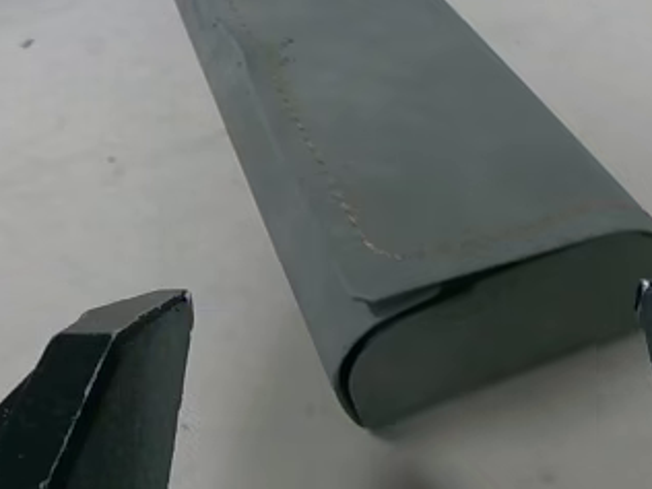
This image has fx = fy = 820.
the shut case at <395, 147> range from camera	13.1 centimeters.
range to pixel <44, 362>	7.5 centimeters.
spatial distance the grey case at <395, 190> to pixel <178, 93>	9.4 centimeters.
